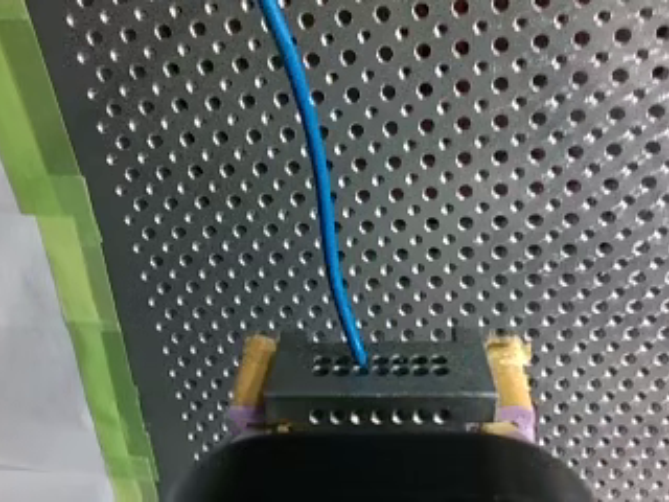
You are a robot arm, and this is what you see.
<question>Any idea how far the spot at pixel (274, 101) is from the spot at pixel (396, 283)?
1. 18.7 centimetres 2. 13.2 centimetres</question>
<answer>2</answer>
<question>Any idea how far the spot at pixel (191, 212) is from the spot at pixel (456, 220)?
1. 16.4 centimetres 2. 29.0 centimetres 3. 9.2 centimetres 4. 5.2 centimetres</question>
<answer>1</answer>
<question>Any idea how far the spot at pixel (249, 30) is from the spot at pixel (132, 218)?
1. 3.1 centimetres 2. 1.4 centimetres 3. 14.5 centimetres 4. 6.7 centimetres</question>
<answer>3</answer>
